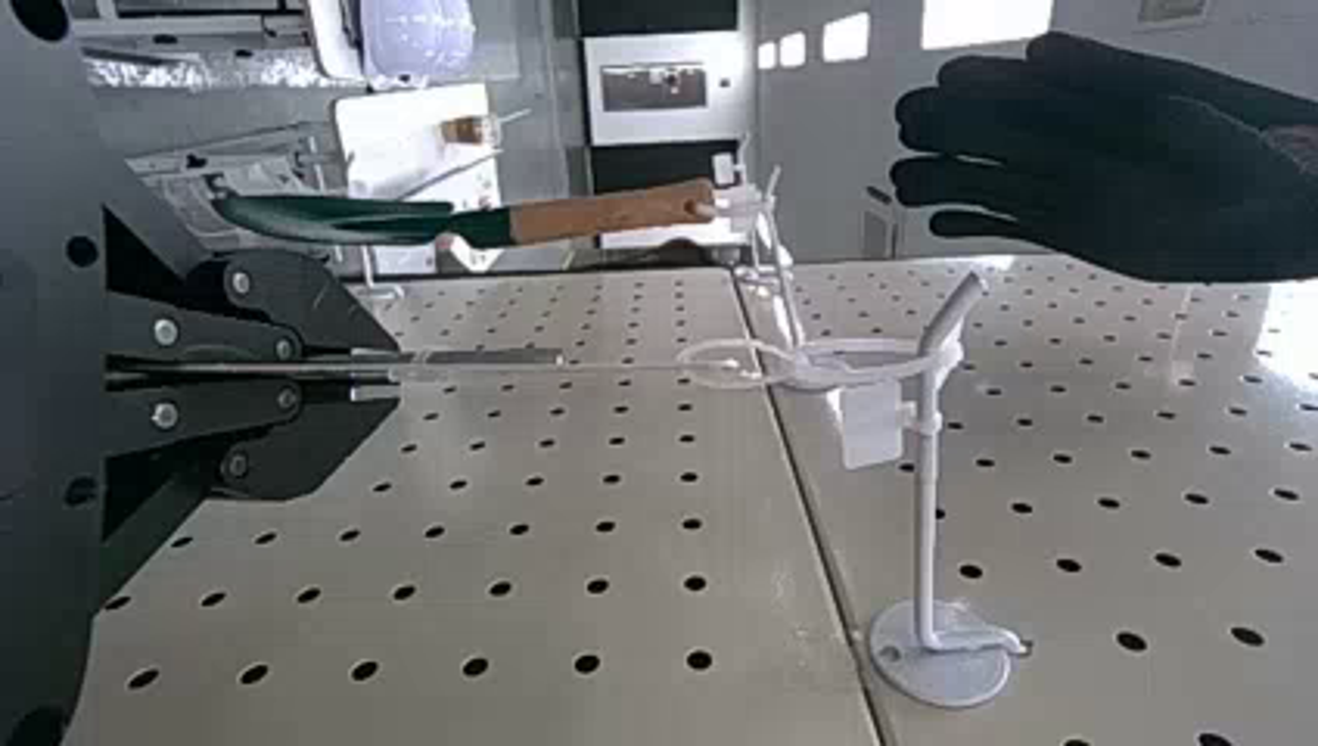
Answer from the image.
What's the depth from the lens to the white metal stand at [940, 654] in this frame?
167 mm
